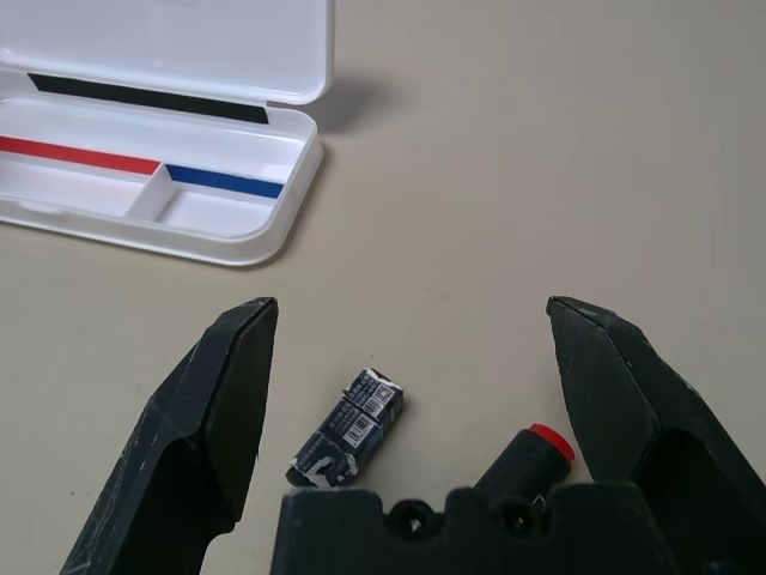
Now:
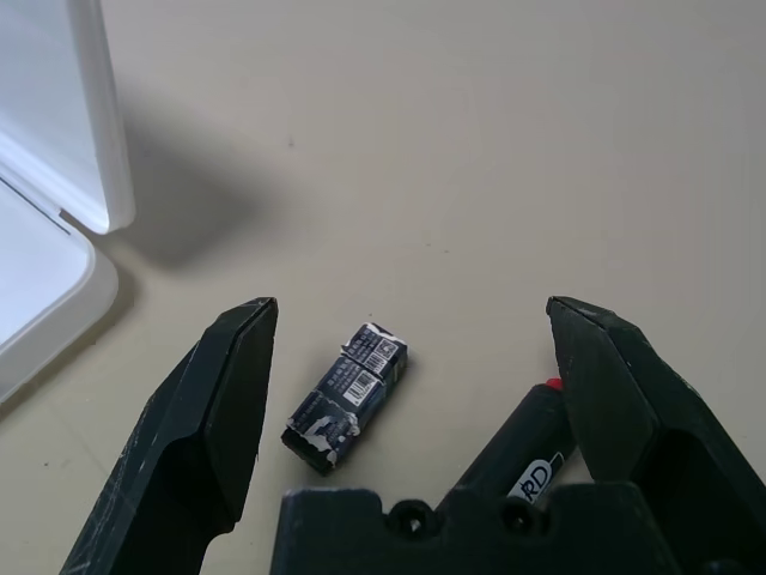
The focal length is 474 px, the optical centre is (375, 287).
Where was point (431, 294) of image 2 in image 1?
[427, 339]
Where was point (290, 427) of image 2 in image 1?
[293, 466]
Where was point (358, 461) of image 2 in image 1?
hidden
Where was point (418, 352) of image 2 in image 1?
[414, 394]
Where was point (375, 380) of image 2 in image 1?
[372, 423]
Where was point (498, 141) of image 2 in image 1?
[495, 192]
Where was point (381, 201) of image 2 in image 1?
[383, 249]
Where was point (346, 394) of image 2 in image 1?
[345, 436]
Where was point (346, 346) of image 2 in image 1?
[347, 391]
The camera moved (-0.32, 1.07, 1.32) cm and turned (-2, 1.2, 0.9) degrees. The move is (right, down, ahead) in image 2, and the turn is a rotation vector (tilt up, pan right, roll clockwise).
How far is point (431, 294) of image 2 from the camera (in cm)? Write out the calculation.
In image 1: (427, 339)
Lens distortion: small
Without the rotation = (427, 339) rotated by (2, -1.2, -0.9) degrees = (418, 321)
Parallax in y = 321 - 294 = 27 px
Pixels from centre = 321 - 287 = 34 px
Depth = (focal length * move down - pixels from centre * move ahead) / parallax = (474 * 1.07 - 34 * 1.32) / 27 = (507.18 - 44.88) / 27 = 462.3 / 27 = 17.1 cm
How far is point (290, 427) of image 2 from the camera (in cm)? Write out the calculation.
In image 1: (293, 466)
Lens distortion: small
Without the rotation = (293, 466) rotated by (2, -1.2, -0.9) degrees = (287, 449)
Parallax in y = 449 - 427 = 22 px
Pixels from centre = 449 - 287 = 162 px
Depth = (focal length * move down - pixels from centre * move ahead) / parallax = (474 * 1.07 - 162 * 1.32) / 22 = (507.18 - 213.84) / 22 = 293.34 / 22 = 13.3 cm
